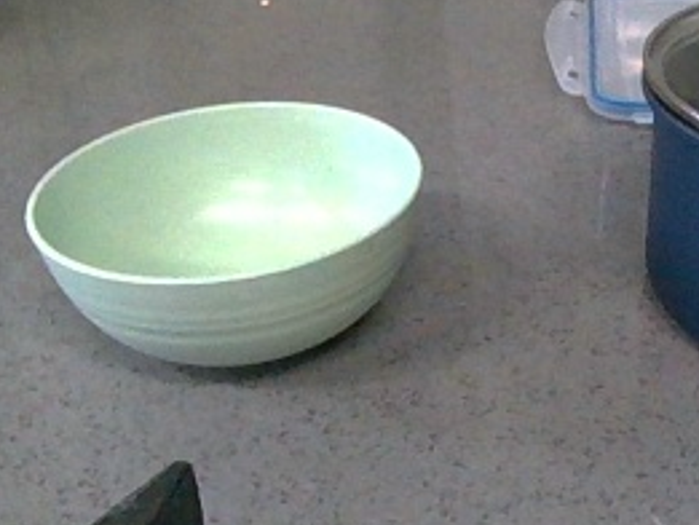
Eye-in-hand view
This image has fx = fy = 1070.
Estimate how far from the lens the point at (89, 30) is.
69.3 centimeters
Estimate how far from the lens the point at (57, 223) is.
38.0 centimeters
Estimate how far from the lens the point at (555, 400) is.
33.8 centimeters
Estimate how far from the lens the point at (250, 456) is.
33.1 centimeters
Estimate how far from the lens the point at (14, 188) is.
50.8 centimeters
